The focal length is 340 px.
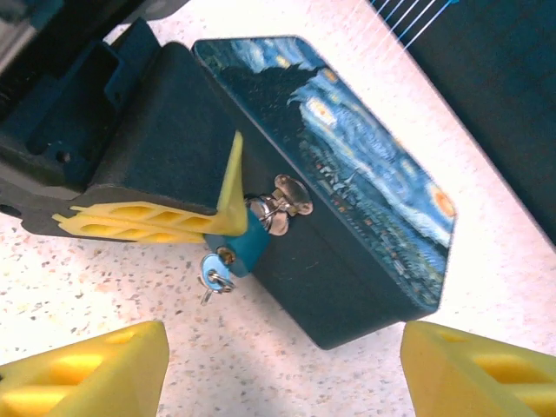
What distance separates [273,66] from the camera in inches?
7.87

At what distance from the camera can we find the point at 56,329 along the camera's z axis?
0.167 m

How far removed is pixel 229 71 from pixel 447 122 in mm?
397

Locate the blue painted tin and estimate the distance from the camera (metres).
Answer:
(347, 191), 0.172 metres

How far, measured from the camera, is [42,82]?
74mm

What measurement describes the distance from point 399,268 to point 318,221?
0.044m

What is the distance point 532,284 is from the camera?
39.2 centimetres

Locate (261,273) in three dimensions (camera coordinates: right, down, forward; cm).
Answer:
(-1.1, 3.7, 20.7)

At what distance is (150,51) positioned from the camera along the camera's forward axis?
10.5 centimetres

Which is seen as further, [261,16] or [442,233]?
[261,16]

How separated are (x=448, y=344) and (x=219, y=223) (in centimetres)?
7.8

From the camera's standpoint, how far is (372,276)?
0.159 m

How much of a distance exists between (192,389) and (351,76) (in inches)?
14.27

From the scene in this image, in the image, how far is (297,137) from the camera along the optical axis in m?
0.173

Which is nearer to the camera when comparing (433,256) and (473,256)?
(433,256)

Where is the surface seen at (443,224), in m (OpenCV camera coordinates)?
(0.102, 0.008, 0.211)

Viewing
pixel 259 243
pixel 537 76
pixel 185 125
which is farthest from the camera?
pixel 537 76

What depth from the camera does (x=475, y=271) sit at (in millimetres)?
350

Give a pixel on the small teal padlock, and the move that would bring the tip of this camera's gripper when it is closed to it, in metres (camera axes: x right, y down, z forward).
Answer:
(249, 246), offset (-0.014, -0.020, 0.050)

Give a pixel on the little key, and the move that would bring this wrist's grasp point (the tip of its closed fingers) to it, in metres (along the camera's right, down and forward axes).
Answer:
(212, 277), offset (-0.027, -0.010, 0.037)
